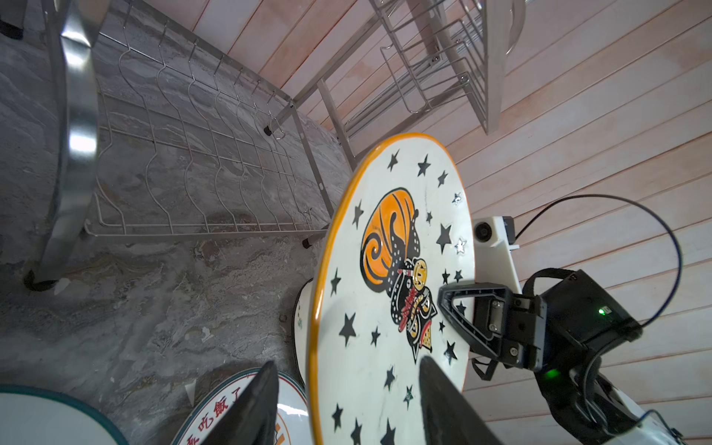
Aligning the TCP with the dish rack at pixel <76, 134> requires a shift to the left.
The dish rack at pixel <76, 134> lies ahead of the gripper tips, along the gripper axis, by 5.9 cm.
